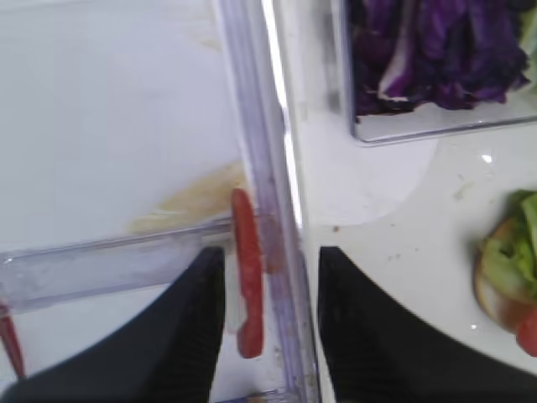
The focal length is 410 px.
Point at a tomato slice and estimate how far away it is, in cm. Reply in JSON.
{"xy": [247, 238], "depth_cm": 20.5}
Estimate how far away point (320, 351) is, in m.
0.280
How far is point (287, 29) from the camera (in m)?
0.214
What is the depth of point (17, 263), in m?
0.239
